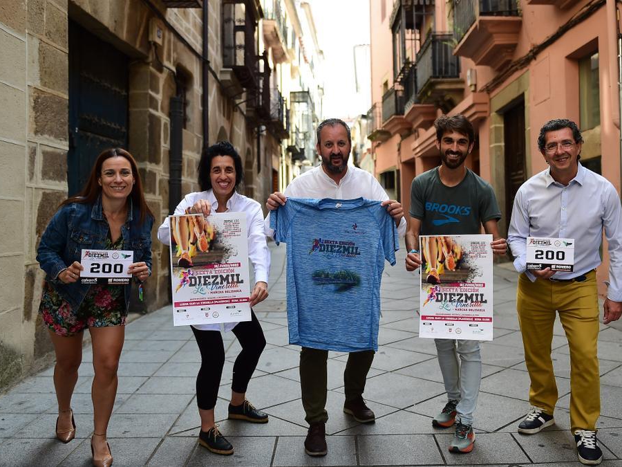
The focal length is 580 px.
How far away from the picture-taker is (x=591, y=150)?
758 centimetres

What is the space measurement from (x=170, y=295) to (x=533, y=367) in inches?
227

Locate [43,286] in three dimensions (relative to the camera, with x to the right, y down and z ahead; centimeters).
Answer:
(-134, 27, 297)

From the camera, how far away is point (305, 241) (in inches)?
114

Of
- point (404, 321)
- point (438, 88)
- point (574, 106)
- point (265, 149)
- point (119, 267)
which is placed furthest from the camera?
point (265, 149)

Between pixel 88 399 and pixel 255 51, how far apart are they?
34.6 ft

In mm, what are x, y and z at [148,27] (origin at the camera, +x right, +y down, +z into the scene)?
(-1927, -2446, 6943)

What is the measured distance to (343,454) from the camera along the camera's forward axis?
113 inches

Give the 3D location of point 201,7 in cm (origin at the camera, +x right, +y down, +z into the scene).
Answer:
(-139, -288, 742)

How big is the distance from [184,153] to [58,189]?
3.64m

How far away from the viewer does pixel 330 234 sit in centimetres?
290

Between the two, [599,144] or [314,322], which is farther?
[599,144]

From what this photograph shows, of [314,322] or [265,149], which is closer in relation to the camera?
[314,322]

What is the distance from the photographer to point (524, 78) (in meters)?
9.47

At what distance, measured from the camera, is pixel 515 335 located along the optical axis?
5.44m

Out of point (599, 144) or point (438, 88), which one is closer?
point (599, 144)

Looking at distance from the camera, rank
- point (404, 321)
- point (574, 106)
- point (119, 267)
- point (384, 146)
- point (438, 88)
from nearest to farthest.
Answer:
point (119, 267) → point (404, 321) → point (574, 106) → point (438, 88) → point (384, 146)

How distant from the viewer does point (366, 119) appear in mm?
27789

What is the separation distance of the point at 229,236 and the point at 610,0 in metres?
6.04

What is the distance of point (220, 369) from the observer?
118 inches

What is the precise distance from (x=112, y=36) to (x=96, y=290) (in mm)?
4167

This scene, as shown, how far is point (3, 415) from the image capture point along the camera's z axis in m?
3.58

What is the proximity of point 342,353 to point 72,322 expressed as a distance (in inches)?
99.4
